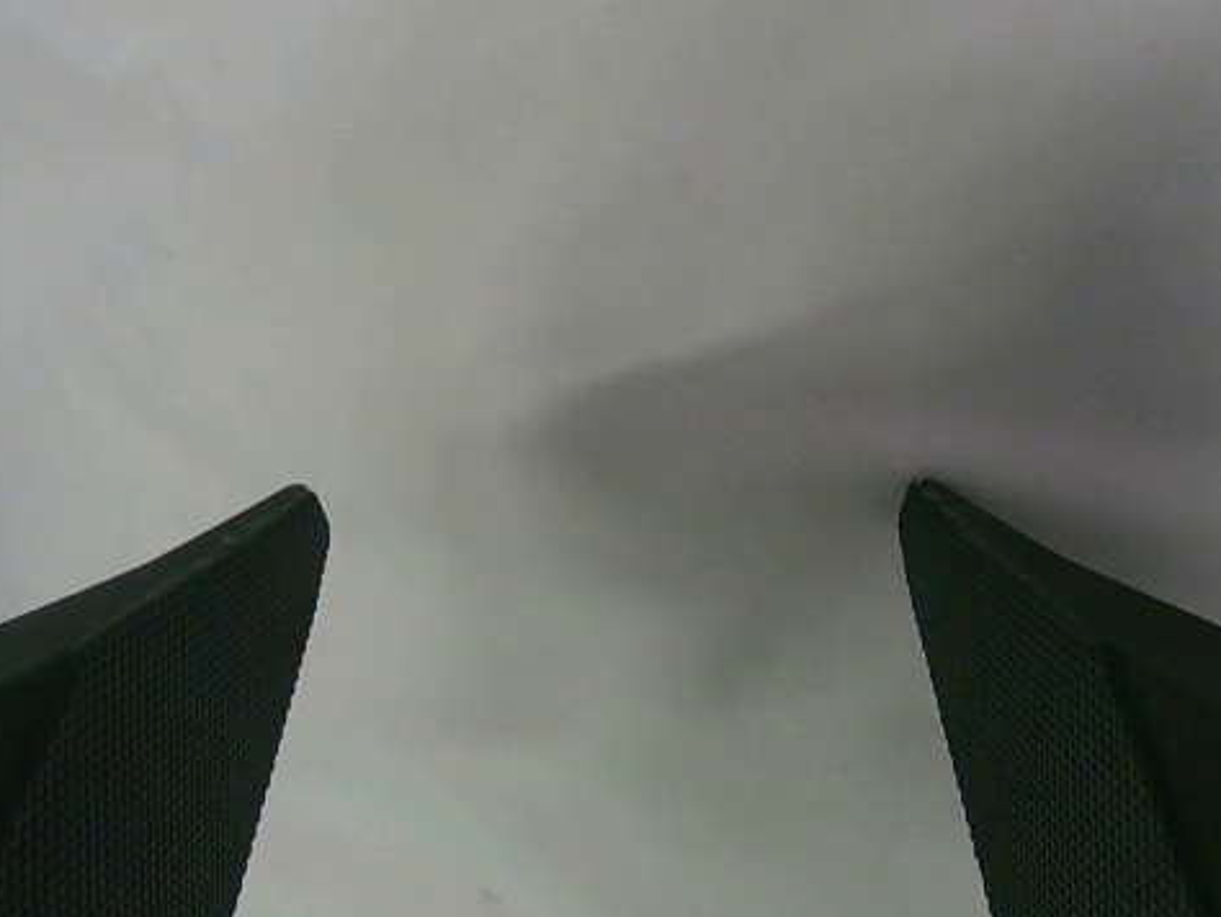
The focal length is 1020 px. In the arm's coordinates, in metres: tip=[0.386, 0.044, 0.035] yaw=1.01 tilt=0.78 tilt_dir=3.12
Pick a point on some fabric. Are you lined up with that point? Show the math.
Fabric: at (593, 163)
Where the gripper would land, going straight down: (671, 466)
Offset right in the image ~ -0.013 m
Offset up in the image ~ 0.050 m
Image right, in the arm's axes = (cos(yaw), sin(yaw)) = (cos(1.01), sin(1.01)) = (0.532, 0.847)
Image up, in the arm's axes = (-sin(yaw), cos(yaw)) = (-0.847, 0.532)
Move = offset right * image right + offset up * image up = -0.013 * (0.532, 0.847) + 0.050 * (-0.847, 0.532) = (-0.049, 0.016) m
Target = tip + move = (0.386, 0.044) + (-0.049, 0.016) = (0.337, 0.060) m
Distance to move = sqrt((-0.049)**2 + 0.016**2) = 0.052 m
Lined up (within 0.02 m)? 0.052 >= 0.02, so no
